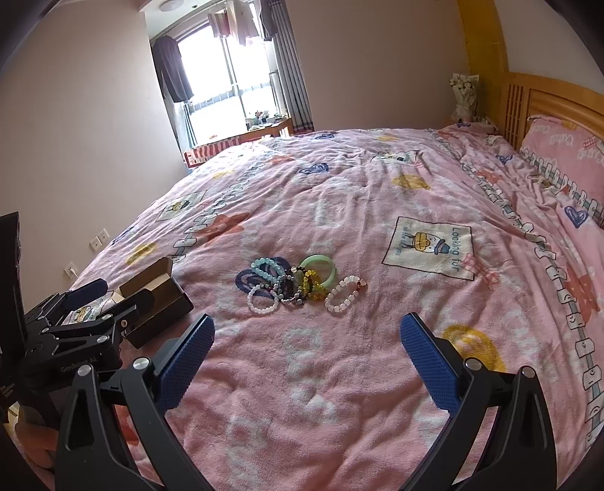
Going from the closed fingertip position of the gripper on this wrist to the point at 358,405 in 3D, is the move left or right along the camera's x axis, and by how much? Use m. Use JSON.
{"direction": "right", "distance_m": 0.065}

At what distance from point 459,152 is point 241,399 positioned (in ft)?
3.942

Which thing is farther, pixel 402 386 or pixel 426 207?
pixel 426 207

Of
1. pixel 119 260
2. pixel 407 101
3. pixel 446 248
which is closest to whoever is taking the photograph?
pixel 446 248

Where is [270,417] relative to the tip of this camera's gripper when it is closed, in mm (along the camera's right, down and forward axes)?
(-44, 179, 108)

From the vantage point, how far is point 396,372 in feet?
0.850

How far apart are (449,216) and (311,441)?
0.532 metres

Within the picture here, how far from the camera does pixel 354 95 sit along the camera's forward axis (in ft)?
5.252

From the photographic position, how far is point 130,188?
1.473 meters

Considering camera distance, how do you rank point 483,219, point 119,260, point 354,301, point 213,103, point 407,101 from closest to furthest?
1. point 354,301
2. point 483,219
3. point 119,260
4. point 407,101
5. point 213,103

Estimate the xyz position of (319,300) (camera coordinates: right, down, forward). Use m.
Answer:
(0.027, 0.089, 0.396)

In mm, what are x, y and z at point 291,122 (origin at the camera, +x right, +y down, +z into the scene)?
(-146, -1399, 2308)

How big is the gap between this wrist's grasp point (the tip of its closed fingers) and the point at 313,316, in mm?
252

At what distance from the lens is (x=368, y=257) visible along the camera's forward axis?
429 mm

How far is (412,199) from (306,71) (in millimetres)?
1720

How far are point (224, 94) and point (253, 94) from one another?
42.0 cm

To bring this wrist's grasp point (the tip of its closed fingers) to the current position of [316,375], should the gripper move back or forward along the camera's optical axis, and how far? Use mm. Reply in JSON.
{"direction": "forward", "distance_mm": 153}

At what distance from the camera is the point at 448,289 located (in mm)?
335

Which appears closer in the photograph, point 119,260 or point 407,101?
point 119,260

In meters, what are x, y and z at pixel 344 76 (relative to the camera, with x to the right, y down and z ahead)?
(0.335, -1.435, 1.515)

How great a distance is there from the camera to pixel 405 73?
1345mm

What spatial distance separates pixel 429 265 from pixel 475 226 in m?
0.194

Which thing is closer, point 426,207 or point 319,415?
point 319,415

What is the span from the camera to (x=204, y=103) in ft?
8.144

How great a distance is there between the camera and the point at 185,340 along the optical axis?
0.090 metres

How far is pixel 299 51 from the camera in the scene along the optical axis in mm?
1444

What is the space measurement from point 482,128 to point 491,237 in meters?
1.208
